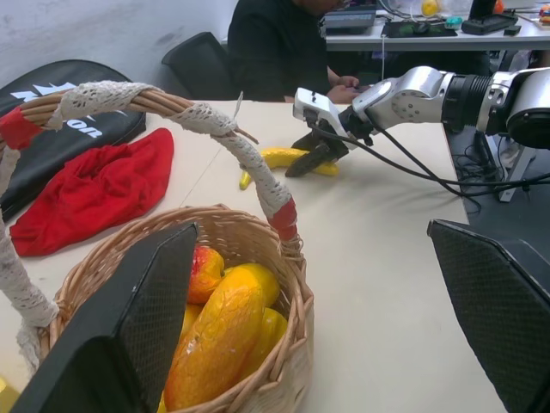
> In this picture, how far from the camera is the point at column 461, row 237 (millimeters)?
85 millimeters.
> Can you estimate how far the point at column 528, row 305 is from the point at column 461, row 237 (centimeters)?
2.5 centimeters.
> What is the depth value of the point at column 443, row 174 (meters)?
0.505 meters.
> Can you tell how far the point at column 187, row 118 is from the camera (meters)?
0.176 meters.
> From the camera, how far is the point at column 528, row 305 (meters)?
0.063 meters.
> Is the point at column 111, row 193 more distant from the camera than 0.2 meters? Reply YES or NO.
YES.
